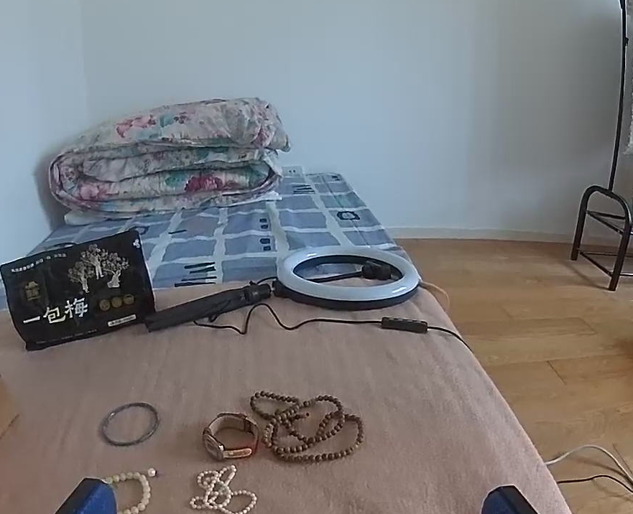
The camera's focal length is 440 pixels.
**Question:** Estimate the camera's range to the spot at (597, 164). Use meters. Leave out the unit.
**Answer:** 1.928

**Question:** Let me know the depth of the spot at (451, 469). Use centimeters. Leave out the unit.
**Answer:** 39.3

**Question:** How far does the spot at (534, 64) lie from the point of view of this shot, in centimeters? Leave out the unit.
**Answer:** 174.4

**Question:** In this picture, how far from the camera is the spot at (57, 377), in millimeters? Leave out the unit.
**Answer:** 533

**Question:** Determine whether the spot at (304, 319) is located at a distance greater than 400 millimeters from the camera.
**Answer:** yes

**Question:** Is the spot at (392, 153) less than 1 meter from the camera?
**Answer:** no

